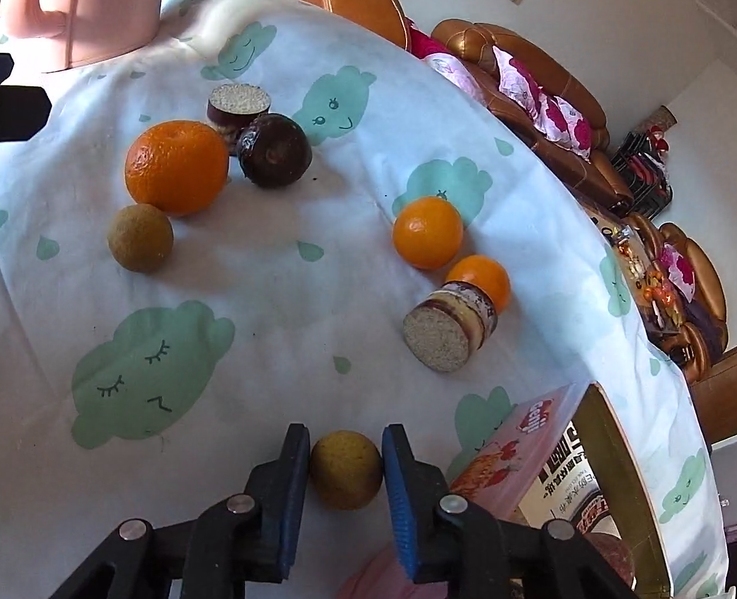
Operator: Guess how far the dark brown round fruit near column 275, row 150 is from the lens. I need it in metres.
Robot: 0.162
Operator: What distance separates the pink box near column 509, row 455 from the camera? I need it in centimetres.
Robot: 12.7
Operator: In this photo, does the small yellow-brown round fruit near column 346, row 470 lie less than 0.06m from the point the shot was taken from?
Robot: no
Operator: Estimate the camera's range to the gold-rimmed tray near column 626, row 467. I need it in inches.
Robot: 5.8
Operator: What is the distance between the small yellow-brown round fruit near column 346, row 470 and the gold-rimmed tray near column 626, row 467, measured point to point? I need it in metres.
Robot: 0.163
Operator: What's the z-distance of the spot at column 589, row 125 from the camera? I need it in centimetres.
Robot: 240.5
